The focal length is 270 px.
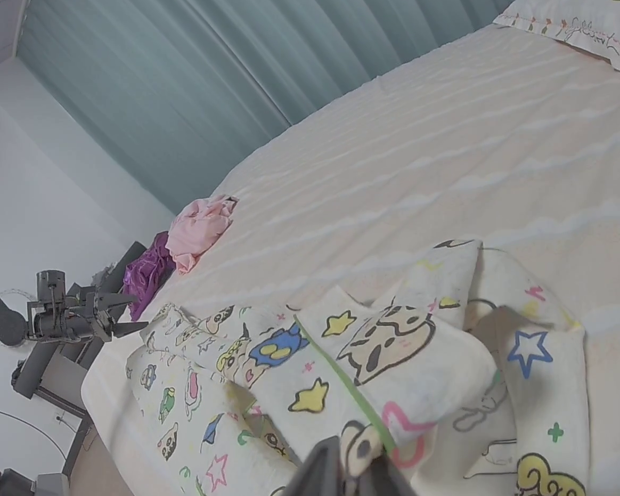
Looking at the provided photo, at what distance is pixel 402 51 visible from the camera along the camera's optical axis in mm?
1184

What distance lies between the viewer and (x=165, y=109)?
182.0cm

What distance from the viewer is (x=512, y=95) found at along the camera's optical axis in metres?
0.301

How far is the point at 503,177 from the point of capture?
8.10 inches

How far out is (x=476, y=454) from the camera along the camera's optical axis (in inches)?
3.42

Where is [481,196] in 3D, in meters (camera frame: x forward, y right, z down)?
(0.207, 0.142, -0.047)

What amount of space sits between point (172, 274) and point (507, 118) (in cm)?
86.3

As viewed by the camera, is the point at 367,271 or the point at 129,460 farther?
the point at 129,460

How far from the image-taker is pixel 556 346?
0.090 metres

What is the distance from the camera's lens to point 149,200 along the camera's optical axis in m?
2.512

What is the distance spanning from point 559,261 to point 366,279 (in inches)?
5.61

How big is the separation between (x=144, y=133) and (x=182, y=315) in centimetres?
221.5

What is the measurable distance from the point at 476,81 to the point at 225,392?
585 millimetres

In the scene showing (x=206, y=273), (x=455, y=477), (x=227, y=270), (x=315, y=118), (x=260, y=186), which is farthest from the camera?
(x=315, y=118)

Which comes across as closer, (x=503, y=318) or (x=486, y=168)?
(x=503, y=318)

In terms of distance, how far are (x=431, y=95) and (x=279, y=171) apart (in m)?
0.430

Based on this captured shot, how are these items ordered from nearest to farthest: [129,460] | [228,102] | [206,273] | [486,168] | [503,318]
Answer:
[503,318] → [486,168] → [129,460] → [206,273] → [228,102]

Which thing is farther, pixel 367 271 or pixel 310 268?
pixel 310 268

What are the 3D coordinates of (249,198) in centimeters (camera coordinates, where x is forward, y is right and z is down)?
(76.6, -16.8, -13.6)

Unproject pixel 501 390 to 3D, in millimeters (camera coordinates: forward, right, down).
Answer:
(102, 93, 66)

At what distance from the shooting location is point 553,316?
0.100 m

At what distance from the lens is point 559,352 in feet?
0.286

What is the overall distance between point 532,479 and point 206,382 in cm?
26.2
